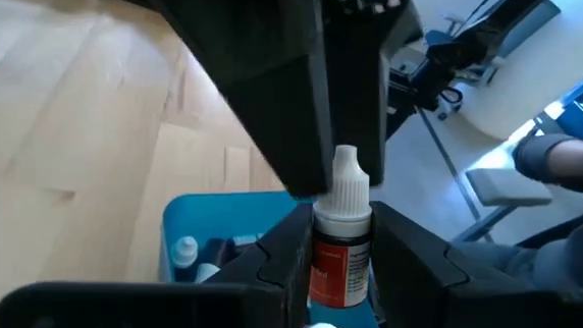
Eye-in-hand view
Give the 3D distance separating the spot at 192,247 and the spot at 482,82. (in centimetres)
About 340.5 centimetres.

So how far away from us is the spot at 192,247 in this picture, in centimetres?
About 23.0 centimetres.

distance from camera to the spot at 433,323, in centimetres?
5.9 centimetres or so.

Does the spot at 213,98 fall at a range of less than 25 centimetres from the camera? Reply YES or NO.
NO.

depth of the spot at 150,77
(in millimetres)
About 367 millimetres from the camera.

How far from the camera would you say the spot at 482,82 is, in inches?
Around 117.3 inches.

